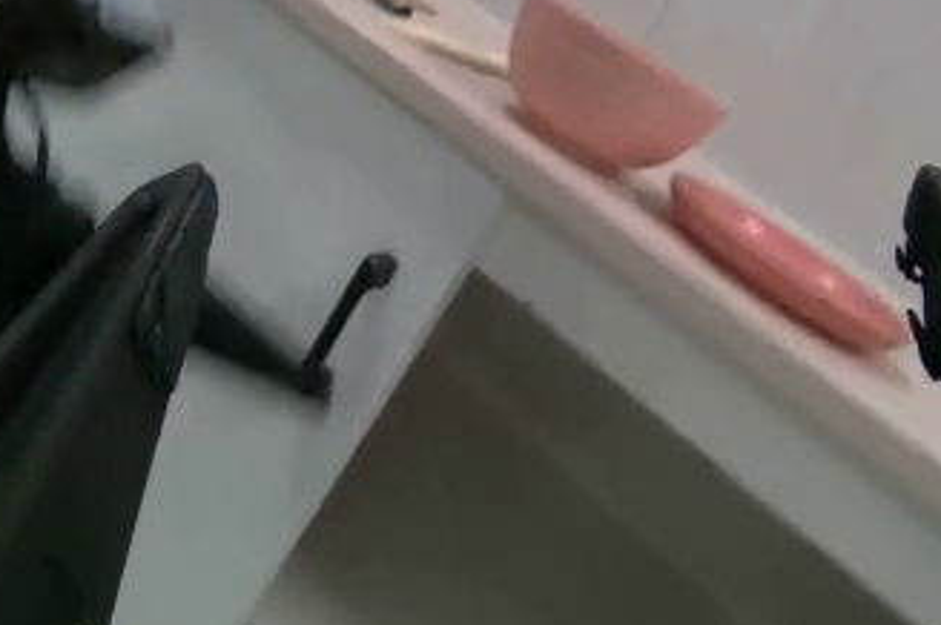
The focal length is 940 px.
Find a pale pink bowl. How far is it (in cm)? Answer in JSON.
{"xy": [701, 216], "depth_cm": 52.2}
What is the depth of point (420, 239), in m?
0.530
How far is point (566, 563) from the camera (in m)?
0.853
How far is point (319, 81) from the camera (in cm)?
56.5
